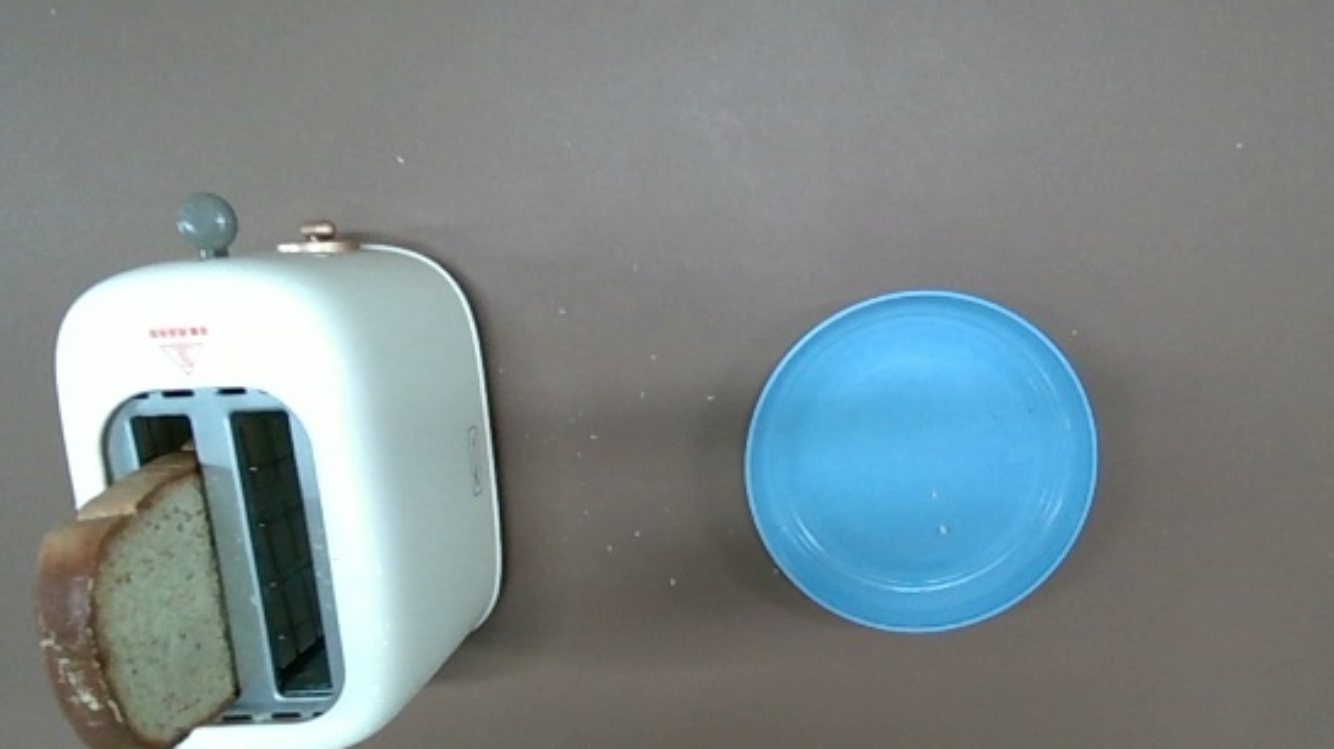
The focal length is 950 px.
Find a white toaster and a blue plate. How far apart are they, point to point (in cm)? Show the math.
White toaster: pixel (365, 454), depth ≈ 40.1 cm
Blue plate: pixel (921, 458), depth ≈ 55.1 cm
Gap across the image ≈ 25.6 cm
Depth gap = 55.1 - 40.1 = 15.0 cm
Straight-line distance = √(gap across the image² + depth gap²) = √(25.6² + 15.0²) = 29.7 cm
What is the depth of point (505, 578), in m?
0.57
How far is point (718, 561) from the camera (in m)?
0.57
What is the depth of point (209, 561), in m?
0.40
